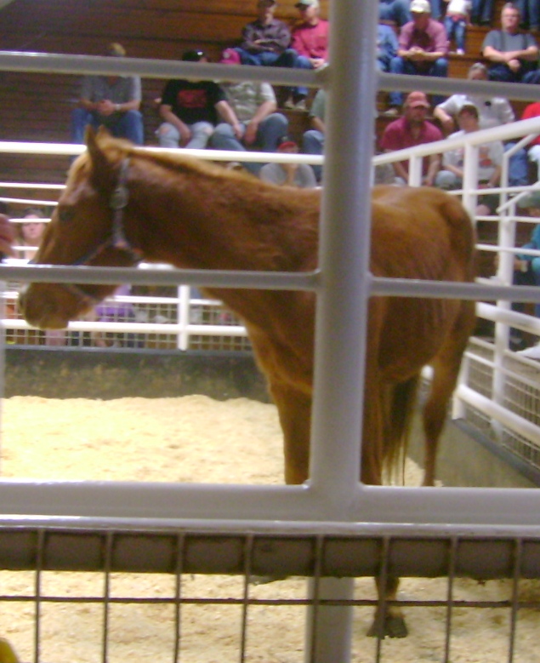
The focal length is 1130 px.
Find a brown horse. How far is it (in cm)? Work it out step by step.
Position in the image: (275, 322)
Edge pixels: (68, 183), (456, 374)
Span in the image = sqrt((456 - 68)^2 + (374 - 183)^2) = 432 px
True span ≈ 145.0 cm
Depth = focal length * true span / span in the image = 1130 * 145.0 / 432 = 379.3 cm
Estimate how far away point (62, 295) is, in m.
4.045
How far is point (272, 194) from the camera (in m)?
3.722
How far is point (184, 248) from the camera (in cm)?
374.0
